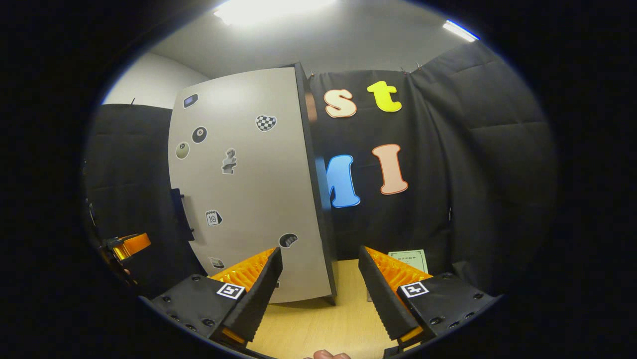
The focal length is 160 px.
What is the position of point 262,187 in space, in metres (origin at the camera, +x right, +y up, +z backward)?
(-0.119, -0.011, -0.321)

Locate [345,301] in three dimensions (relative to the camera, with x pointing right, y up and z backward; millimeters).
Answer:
(101, -518, -445)

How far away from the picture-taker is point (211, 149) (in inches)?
11.33

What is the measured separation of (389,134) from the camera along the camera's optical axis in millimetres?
805

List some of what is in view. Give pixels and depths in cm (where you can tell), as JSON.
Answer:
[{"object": "light wooden table", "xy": [318, 329]}, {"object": "pale green booklet", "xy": [409, 260], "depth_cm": 48.6}]

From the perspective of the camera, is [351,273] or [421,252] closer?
[421,252]

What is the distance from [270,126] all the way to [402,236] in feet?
2.940

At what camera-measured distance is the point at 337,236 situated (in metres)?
0.812

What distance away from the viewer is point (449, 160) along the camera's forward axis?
60.5 cm

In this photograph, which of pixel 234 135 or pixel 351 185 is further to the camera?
pixel 351 185

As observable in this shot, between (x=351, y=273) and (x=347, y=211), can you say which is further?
(x=347, y=211)

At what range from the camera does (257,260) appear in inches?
4.37

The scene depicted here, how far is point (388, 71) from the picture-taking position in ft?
2.635

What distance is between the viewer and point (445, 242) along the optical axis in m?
0.608

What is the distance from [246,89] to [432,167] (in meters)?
0.920

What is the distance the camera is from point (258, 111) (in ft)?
1.015

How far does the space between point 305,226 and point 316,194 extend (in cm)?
8.6

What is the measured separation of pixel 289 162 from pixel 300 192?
0.076 m
